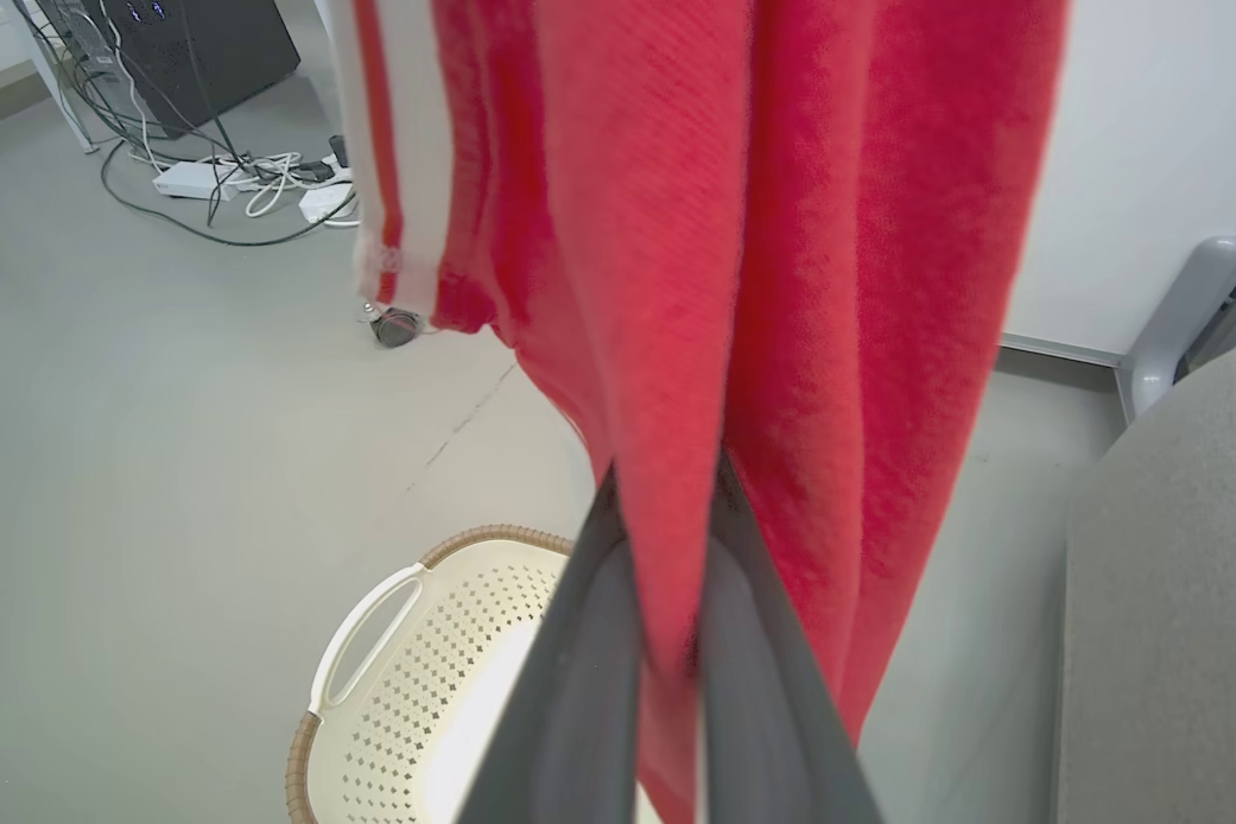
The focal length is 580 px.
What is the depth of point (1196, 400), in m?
0.35
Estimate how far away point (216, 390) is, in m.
0.81
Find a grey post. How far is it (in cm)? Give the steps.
Pixel: (1189, 302)
Edge pixels: (1121, 407), (1235, 235)
Span in pixels = sqrt((1235 - 1121)^2 + (407 - 235)^2) = 206 px
True span: about 19.9 cm
Distance = focal length * true span / span in pixels = 580 * 19.9 / 206 = 56.0 cm
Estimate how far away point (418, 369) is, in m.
0.81
